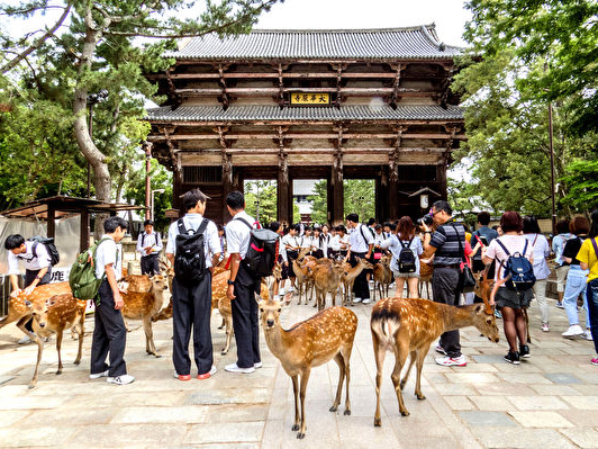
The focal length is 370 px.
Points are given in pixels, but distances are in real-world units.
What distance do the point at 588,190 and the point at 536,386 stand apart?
548 inches

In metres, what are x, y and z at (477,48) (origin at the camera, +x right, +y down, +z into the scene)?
(7.90, -7.76, 16.01)

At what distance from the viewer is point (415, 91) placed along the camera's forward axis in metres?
18.0

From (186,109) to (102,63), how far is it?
4.99m

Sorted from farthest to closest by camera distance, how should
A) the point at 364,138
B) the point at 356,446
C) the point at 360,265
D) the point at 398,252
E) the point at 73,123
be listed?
the point at 364,138
the point at 73,123
the point at 360,265
the point at 398,252
the point at 356,446

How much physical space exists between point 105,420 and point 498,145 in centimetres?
1667

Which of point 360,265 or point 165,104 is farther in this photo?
point 165,104

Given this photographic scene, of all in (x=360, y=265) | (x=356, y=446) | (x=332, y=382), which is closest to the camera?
(x=356, y=446)

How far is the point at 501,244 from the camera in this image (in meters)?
4.74

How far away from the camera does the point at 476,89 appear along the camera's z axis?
51.3 feet

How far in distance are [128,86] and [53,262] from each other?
7329 mm

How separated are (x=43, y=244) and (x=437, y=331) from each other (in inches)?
249

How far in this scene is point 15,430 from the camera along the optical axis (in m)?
3.28

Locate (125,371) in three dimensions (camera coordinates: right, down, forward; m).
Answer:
(-1.99, 1.70, 4.32)

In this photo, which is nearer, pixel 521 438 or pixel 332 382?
pixel 521 438

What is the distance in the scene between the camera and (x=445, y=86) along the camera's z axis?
17.9 m

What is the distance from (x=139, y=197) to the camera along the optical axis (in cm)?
4140

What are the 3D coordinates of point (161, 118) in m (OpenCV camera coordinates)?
(-5.93, -4.56, 16.15)

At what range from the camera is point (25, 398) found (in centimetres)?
395

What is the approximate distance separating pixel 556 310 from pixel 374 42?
1979cm

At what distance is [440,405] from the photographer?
3.50 meters

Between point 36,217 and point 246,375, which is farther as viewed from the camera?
point 36,217

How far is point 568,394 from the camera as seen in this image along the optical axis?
3.71 metres
